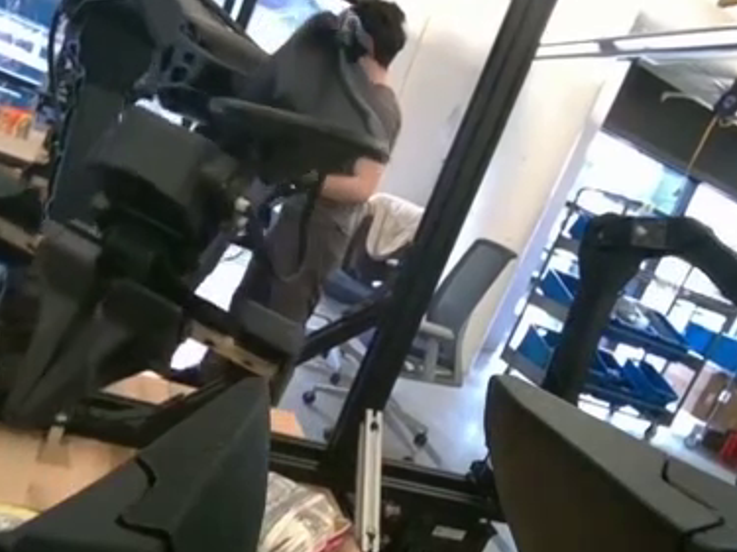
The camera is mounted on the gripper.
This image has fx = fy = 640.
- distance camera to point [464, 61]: 4472 mm.
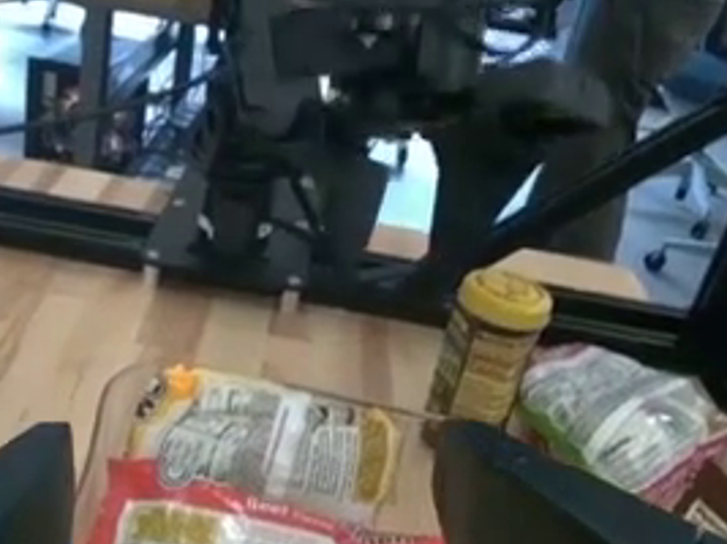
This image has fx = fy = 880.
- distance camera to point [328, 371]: 603 mm.
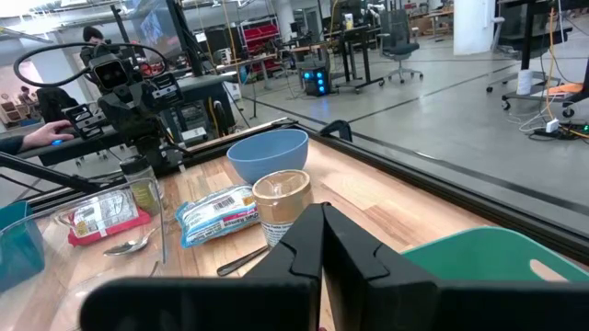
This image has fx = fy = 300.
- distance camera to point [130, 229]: 503 mm.
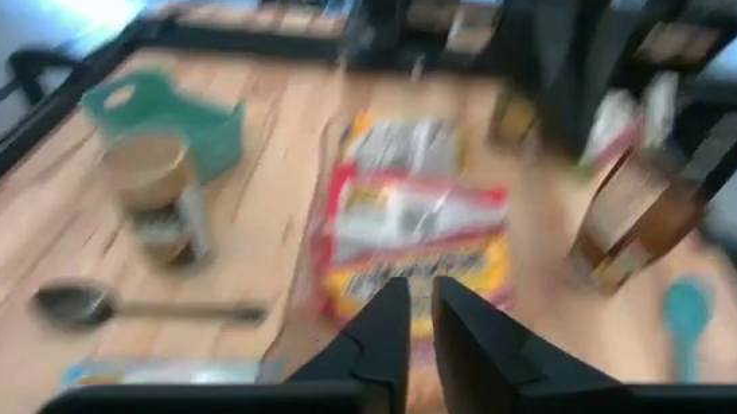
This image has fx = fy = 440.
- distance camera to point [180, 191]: 326 mm.
